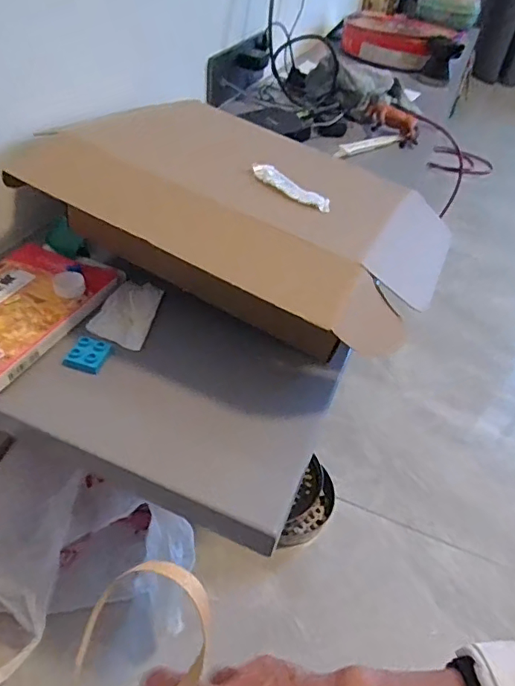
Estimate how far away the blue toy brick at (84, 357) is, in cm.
46.6
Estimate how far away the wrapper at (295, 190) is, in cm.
50.7
